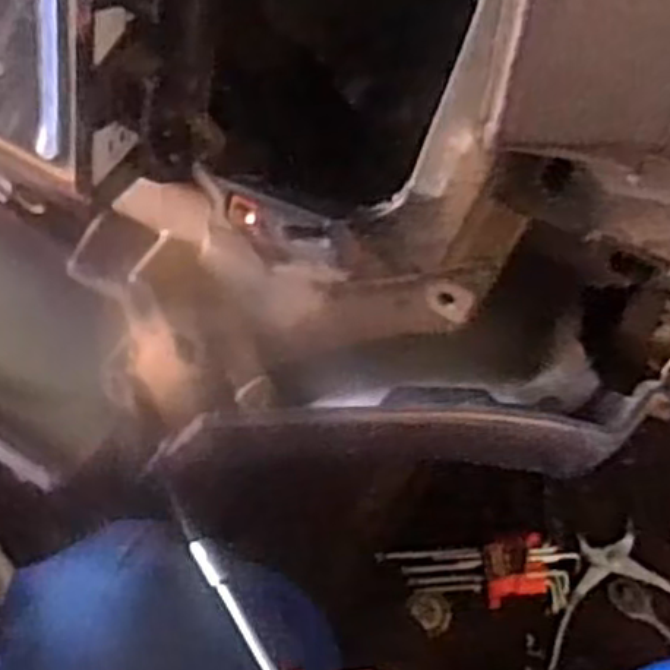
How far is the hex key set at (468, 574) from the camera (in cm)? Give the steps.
Endpoints: (379, 561), (578, 568)
Actual size ≈ 17.1 cm
Size in pixels = √((578 - 379)² + (568 - 561)²) = 199 px
Focal length ≈ 1010 px
Depth = focal length × actual size / size in pixels = 1010 × 17.1 / 199 = 86.8 cm
